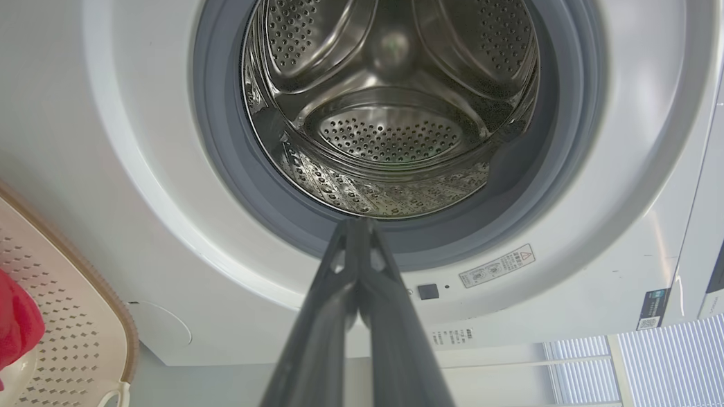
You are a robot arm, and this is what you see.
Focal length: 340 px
more distant of the point at <46, 252> / the point at <58, 75> = point at <46, 252>
estimated depth of the point at <80, 94> (centimetres) = 30.0
distance from camera to the point at <219, 173> (centimetres) = 35.5
